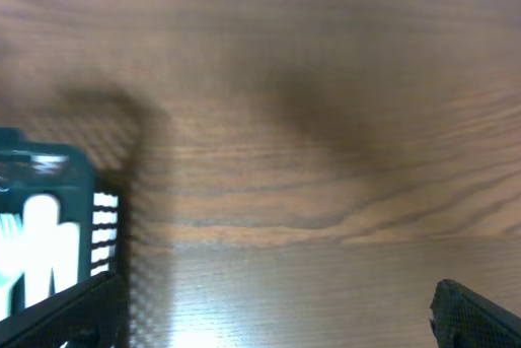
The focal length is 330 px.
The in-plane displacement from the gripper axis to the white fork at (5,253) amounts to 21 cm to the left and 9 cm down.
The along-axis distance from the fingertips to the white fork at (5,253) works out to 14 cm.
